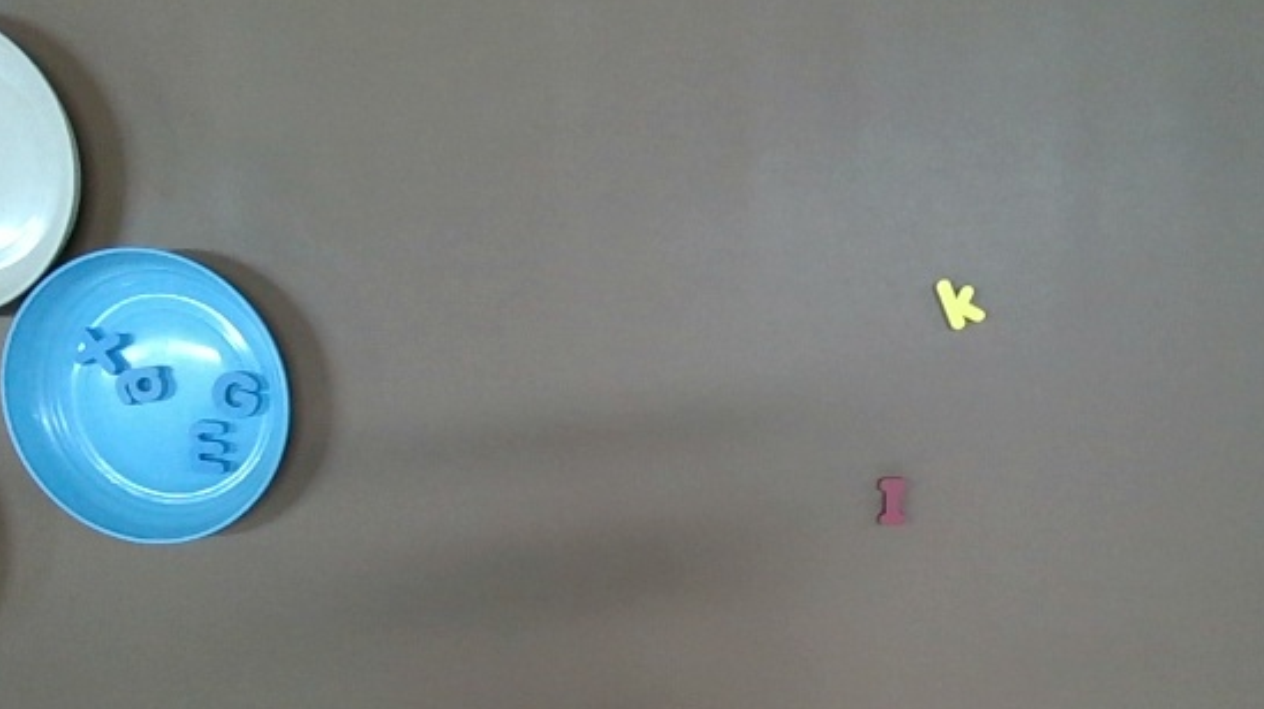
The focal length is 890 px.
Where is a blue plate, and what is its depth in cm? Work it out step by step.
Position in the image: (146, 387)
Edge pixels: (146, 249), (146, 542)
Size in pixels = 542 − 249 = 293 px
Real size ≈ 19.7 cm
Distance = focal length × real size / size in pixels = 890 × 19.7 / 293 = 59.8 cm
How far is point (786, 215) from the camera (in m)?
0.570
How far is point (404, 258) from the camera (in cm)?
58.8
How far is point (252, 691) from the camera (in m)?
0.637
